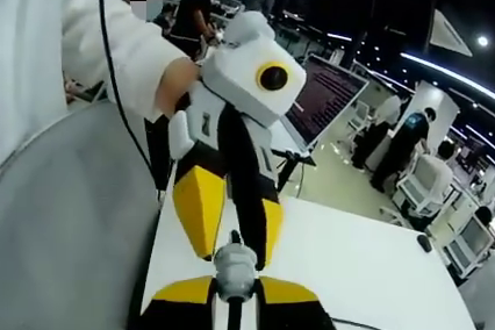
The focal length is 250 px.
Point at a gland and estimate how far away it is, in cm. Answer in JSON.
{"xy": [236, 266], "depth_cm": 11.9}
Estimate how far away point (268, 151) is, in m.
0.211
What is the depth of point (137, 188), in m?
0.391
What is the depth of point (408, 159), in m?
2.996
